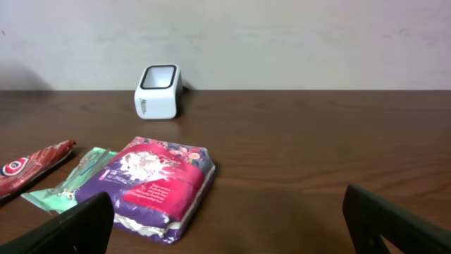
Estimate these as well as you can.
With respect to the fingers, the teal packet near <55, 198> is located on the left.
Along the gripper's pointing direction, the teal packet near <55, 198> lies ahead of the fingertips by 0.134 metres.
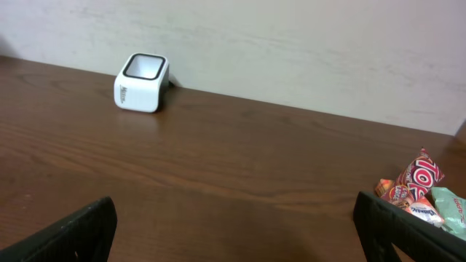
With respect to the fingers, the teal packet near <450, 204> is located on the right.
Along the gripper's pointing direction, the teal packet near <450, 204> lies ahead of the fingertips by 0.183 metres.
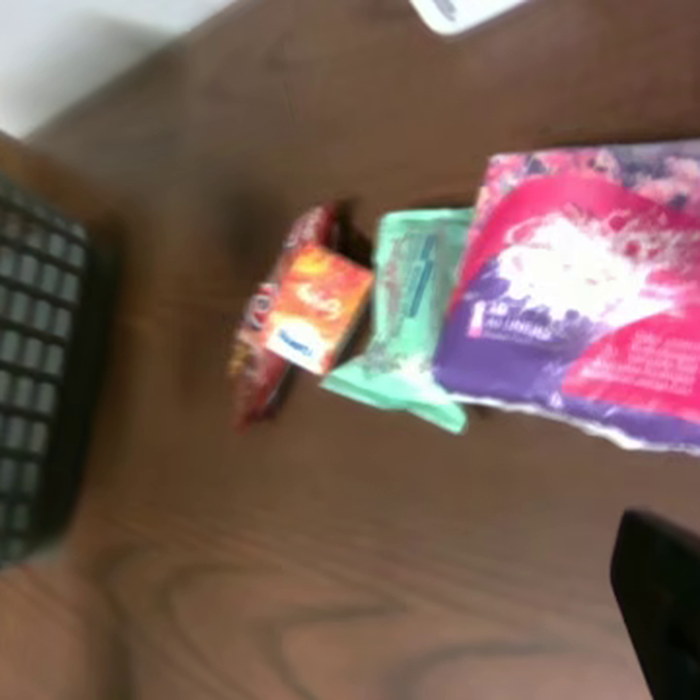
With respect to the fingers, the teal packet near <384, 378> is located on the right.
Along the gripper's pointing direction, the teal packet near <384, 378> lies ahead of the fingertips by 0.228 metres.
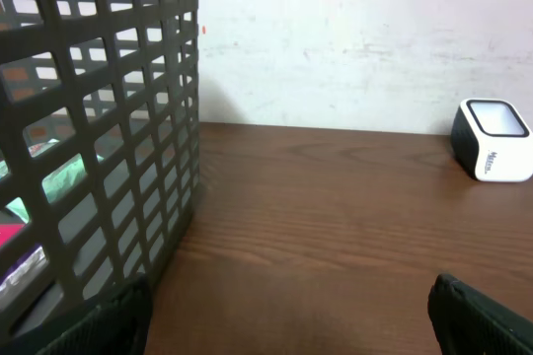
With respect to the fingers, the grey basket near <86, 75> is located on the left.
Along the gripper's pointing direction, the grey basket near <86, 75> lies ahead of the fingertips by 0.081 metres.
